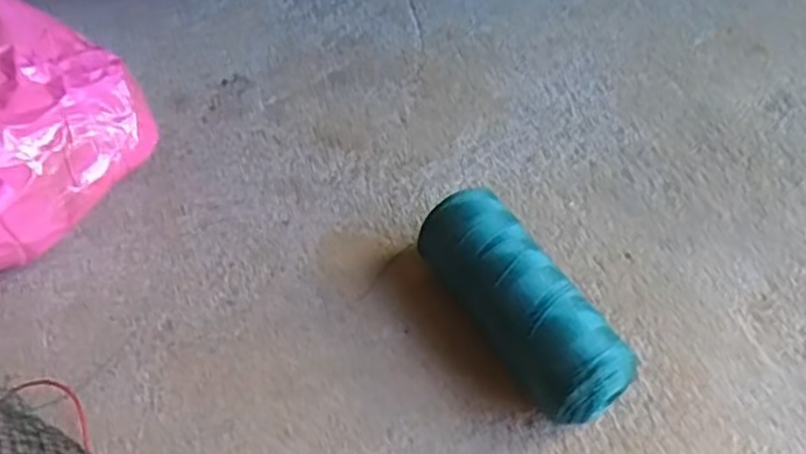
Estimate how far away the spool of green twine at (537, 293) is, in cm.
48.6
